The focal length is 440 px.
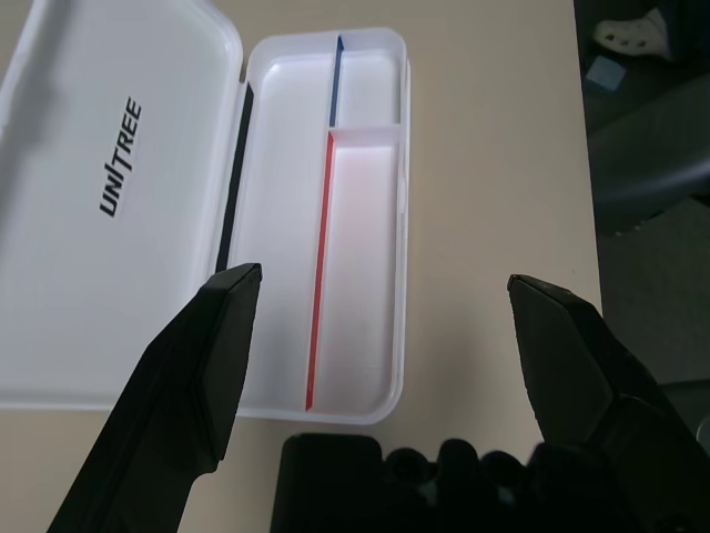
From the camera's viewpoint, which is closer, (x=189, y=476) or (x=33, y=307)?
(x=189, y=476)

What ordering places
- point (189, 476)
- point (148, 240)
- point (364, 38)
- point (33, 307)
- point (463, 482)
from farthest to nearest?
point (364, 38)
point (148, 240)
point (33, 307)
point (189, 476)
point (463, 482)

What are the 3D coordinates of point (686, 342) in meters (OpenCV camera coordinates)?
(0.620, 0.140, 0.814)

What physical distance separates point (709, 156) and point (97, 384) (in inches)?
16.27

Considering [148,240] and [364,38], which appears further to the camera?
[364,38]

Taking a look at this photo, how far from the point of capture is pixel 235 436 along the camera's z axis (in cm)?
18.8

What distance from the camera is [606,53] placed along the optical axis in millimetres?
1047

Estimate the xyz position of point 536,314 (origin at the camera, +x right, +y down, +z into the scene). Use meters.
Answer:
(0.044, 0.011, 0.105)

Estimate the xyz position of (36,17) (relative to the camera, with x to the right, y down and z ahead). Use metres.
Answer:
(-0.116, -0.091, 0.159)

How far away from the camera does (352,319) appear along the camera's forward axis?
0.641 feet

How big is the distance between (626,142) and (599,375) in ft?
1.211

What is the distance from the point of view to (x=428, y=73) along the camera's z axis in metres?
0.233

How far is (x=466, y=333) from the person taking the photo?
0.614 feet

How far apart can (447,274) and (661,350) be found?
2.735ft

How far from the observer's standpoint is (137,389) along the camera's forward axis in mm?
75

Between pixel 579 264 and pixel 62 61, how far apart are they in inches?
8.82

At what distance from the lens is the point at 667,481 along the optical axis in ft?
0.218

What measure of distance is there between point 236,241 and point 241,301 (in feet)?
0.370

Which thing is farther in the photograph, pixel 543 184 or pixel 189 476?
pixel 543 184

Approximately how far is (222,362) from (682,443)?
0.081 metres

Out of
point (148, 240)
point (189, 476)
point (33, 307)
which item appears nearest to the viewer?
point (189, 476)

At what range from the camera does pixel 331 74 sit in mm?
238

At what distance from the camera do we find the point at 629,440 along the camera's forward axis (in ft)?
0.240
